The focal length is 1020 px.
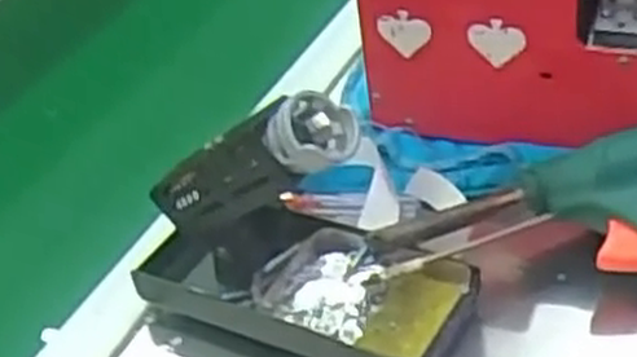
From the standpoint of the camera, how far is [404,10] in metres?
0.565

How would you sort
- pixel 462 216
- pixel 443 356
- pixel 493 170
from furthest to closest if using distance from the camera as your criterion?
pixel 493 170 > pixel 462 216 > pixel 443 356

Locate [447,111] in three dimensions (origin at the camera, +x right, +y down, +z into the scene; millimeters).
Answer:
(77, -40, 606)

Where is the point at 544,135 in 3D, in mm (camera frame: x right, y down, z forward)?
(133, -26, 594)

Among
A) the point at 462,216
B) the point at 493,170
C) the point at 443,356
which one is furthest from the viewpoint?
the point at 493,170

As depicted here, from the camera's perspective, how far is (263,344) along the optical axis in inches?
20.08

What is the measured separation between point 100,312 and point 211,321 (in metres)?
0.066

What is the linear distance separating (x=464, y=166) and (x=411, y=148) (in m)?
0.040

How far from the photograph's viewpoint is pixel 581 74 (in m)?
0.554

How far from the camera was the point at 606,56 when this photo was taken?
0.540 meters

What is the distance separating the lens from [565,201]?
516mm

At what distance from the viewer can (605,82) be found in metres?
0.552

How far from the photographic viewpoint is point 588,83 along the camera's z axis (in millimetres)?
558

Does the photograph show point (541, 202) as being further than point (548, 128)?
No

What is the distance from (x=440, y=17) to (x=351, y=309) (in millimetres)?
172

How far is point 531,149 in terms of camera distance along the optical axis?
57.4cm

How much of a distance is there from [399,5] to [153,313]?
0.214 metres

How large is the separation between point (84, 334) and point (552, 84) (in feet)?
0.945

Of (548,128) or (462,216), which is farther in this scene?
(548,128)

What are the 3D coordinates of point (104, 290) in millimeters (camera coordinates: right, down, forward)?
(-113, 59, 549)

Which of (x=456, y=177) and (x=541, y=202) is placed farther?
(x=456, y=177)

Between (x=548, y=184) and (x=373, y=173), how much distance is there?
0.114 meters

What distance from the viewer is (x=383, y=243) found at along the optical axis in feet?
1.680
